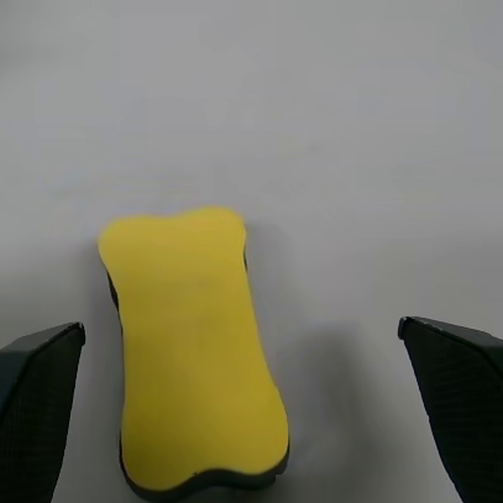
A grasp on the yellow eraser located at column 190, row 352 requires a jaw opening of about 3.0 centimeters.
